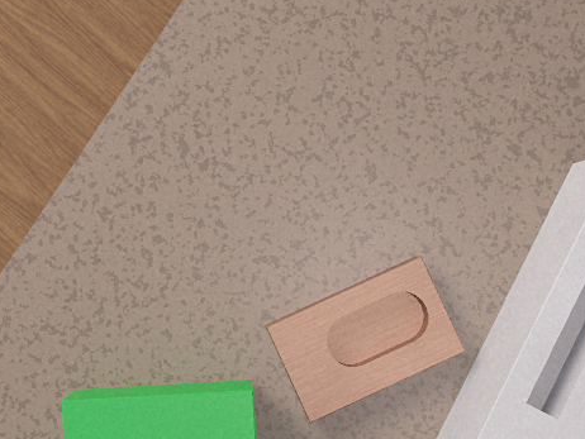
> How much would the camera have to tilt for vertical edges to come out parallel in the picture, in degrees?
85
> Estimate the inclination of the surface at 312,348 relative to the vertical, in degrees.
90
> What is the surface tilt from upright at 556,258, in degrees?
0
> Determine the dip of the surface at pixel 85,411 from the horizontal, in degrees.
0
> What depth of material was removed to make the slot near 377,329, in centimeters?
1.3
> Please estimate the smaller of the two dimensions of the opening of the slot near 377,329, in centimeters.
2.6
